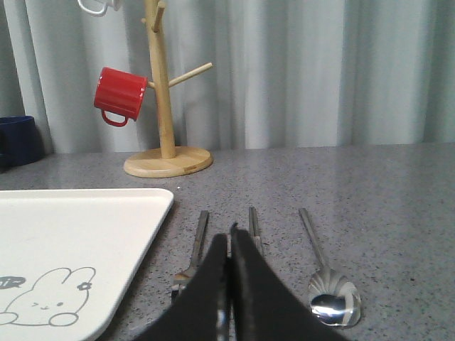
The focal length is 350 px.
1. In this photo, would you say the slim silver utensil near (253, 220) is down or up from the rabbit drawing near (54, 301)?
[1] down
[2] up
2
2. Relative to the rabbit drawing near (54, 301), is the tray near (75, 245) up or down in the image?
[1] up
[2] down
1
3. Would the slim silver utensil near (253, 220) have to move left to line up with the gripper?
[1] No
[2] Yes
2
4. Looking at the picture, would you say the slim silver utensil near (253, 220) is left or right of the slim shiny metal utensil near (334, 296)?
[1] right
[2] left
2
5. Which side of the tray near (75, 245) are the gripper jaws on in the image, right or left?
[1] right
[2] left
1
